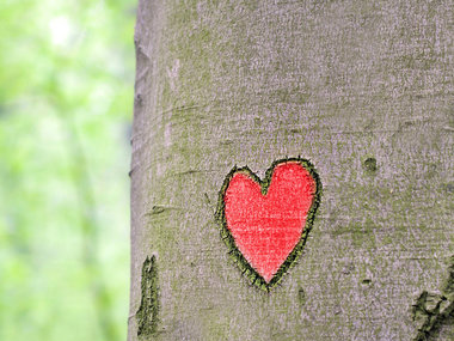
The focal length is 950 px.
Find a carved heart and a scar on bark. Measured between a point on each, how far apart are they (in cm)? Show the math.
Carved heart: at (269, 217), depth ≈ 79.4 cm
Scar on bark: at (148, 298), depth ≈ 84.7 cm
Offset in the image plane ≈ 12.3 cm
Depth offset = 84.7 − 79.4 = 5.3 cm
Total distance = √(offset in the image plane² + depth offset²) = √(12.3² + 5.3²) = 13.4 cm
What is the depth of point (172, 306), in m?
0.819
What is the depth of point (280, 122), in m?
0.785
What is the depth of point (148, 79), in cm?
90.0
